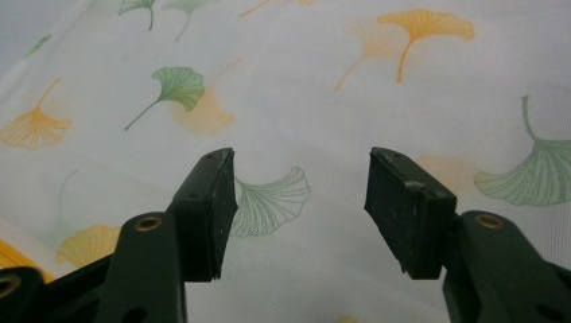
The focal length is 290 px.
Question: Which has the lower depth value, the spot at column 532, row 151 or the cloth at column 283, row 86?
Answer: The spot at column 532, row 151.

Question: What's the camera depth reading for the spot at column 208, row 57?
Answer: ~0.210 m.

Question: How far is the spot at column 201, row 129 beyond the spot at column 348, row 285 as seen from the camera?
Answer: ~0.056 m.

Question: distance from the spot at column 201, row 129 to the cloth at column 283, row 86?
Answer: ~0.058 m.

